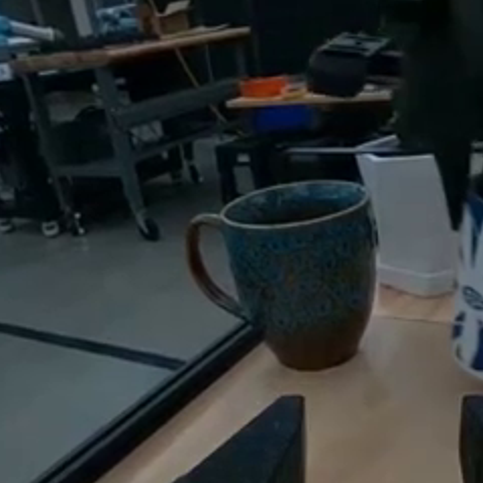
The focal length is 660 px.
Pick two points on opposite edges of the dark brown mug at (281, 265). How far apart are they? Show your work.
Physical size: about 12.4 cm
Endpoints: (281, 184), (281, 362)
Size in the image = 362 - 184 = 178 px
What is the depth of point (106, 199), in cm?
407.6
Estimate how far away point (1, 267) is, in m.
3.477
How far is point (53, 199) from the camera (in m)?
3.892
